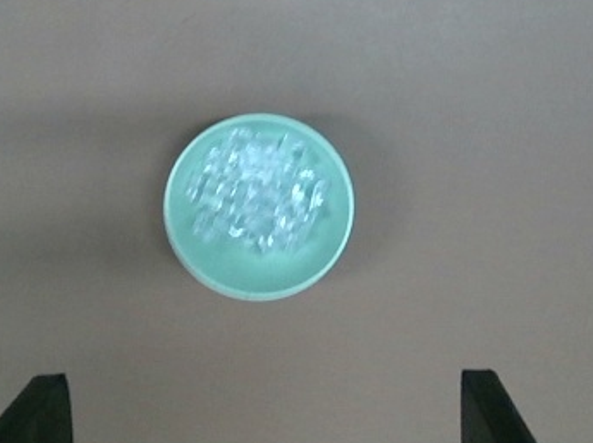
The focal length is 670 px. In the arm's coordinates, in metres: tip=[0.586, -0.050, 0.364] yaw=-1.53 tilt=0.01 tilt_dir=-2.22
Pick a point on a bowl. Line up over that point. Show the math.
Bowl: pixel (195, 242)
Spot straight below the gripper: (286, 165)
Error right in the image: about -0.068 m
Error up in the image: about -0.055 m
Image right, in the arm's axes = (cos(yaw), sin(yaw)) = (cos(-1.53), sin(-1.53)) = (0.041, -0.999)
Image up, in the arm's axes = (-sin(yaw), cos(yaw)) = (0.999, 0.041)
Move = error right * image right + error up * image up = -0.068 * (0.041, -0.999) + (-0.055) * (0.999, 0.041) = (-0.058, 0.066) m
Goal = tip + move = (0.586, -0.050) + (-0.058, 0.066) = (0.528, 0.016) m
Distance to move = sqrt((-0.058)^2 + 0.066^2) = 0.088 m
Lined up to begin with (within 0.02 m)? 0.088 >= 0.02, so no
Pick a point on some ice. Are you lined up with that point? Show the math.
Ice: pixel (256, 191)
Spot straight below the gripper: (286, 165)
Error right in the image: about -0.022 m
Error up in the image: about -0.019 m
Image right, in the arm's axes = (cos(yaw), sin(yaw)) = (cos(-1.53), sin(-1.53)) = (0.041, -0.999)
Image up, in the arm's axes = (-sin(yaw), cos(yaw)) = (0.999, 0.041)
Move = error right * image right + error up * image up = -0.022 * (0.041, -0.999) + (-0.019) * (0.999, 0.041) = (-0.020, 0.021) m
Goal = tip + move = (0.586, -0.050) + (-0.020, 0.021) = (0.566, -0.029) m
Distance to move = sqrt((-0.020)^2 + 0.021^2) = 0.029 m
Lined up (within 0.02 m)? 0.029 >= 0.02, so no
